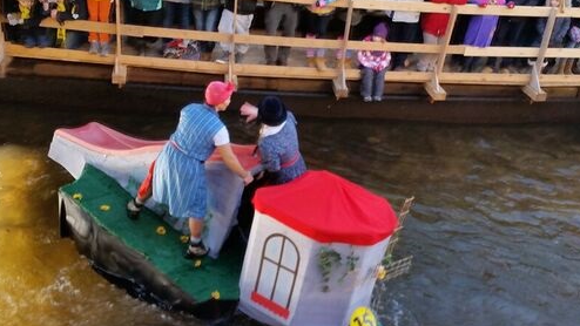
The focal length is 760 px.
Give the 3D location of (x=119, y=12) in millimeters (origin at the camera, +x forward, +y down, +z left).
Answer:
(8978, -1777, 2009)

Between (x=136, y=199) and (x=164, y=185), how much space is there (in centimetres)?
60

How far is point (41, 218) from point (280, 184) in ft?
9.46

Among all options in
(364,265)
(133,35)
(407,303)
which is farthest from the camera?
(133,35)

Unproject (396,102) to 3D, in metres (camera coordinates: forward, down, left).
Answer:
(10.59, -0.85, -1.49)

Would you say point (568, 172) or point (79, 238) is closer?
point (79, 238)

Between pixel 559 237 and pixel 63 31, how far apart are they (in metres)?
6.44

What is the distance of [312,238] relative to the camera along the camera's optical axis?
6014mm

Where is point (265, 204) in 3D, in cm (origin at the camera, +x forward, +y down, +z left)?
(617, 34, 19)

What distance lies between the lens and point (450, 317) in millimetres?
7379

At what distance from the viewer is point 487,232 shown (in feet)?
28.6

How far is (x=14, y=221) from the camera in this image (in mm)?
7989

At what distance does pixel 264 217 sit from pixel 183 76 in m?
4.20

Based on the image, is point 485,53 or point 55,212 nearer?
point 55,212

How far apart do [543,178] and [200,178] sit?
17.6 feet

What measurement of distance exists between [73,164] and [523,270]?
16.1ft

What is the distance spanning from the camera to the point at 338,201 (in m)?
6.13

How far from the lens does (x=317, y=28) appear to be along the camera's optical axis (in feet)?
32.9

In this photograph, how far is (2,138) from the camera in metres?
9.28

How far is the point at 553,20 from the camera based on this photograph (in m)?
9.92

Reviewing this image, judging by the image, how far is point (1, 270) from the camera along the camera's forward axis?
24.0 feet

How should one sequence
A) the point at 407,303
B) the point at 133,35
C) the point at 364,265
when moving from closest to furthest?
the point at 364,265 → the point at 407,303 → the point at 133,35

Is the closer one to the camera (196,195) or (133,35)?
(196,195)
